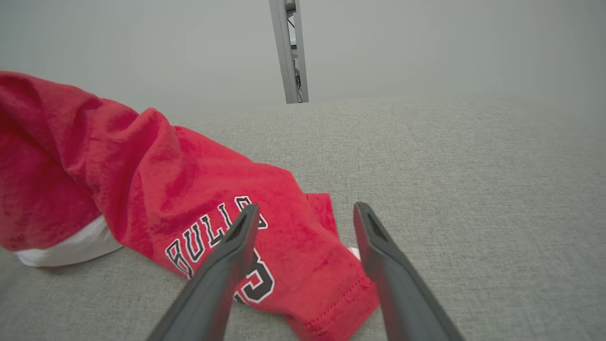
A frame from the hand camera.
the lettering at column 209, row 236 observed depth - 13 cm.
pixel column 79, row 122 camera distance - 14 cm.
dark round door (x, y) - Dark round door not visible.
